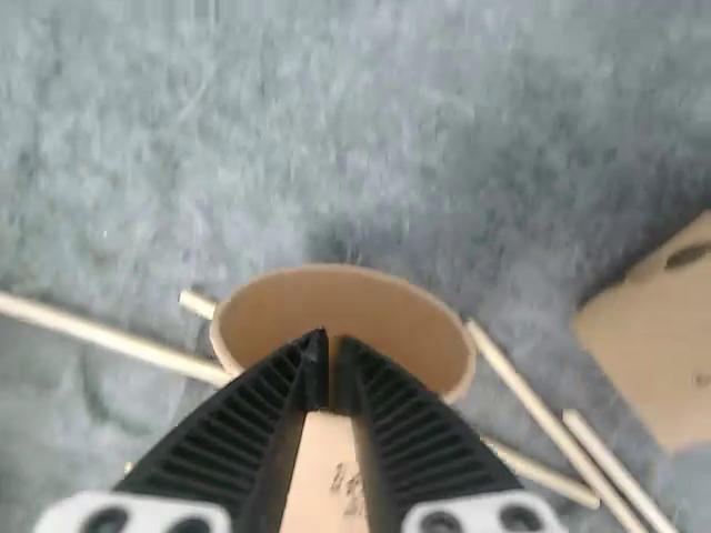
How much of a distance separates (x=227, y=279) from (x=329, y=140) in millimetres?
68

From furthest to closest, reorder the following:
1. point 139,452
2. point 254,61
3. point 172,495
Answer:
point 139,452 > point 254,61 > point 172,495

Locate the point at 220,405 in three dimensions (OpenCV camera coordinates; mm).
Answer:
(-26, 29, 100)

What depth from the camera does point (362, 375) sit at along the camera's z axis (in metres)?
0.114

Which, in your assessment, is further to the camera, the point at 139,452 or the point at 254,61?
the point at 139,452

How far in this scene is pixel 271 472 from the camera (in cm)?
9.1

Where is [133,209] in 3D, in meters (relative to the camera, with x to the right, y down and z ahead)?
(-0.085, -0.020, 0.197)

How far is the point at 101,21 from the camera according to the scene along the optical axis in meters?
0.182

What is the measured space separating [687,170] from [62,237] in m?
0.241

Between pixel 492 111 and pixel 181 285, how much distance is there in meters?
0.136

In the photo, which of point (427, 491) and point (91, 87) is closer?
point (427, 491)

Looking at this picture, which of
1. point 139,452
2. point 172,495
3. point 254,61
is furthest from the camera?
point 139,452

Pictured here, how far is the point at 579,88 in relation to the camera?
0.587 ft

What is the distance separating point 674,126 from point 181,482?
19.4 cm

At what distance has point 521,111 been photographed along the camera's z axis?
0.592ft

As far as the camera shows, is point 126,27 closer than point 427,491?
No

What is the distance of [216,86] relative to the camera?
183mm

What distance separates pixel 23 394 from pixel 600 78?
0.858 feet

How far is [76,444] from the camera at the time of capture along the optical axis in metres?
0.224

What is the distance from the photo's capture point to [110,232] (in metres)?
0.200

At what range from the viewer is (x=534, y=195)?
18.9 centimetres

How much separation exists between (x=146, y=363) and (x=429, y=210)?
0.132 m

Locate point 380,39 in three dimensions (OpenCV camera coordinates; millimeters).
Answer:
(10, -77, 177)
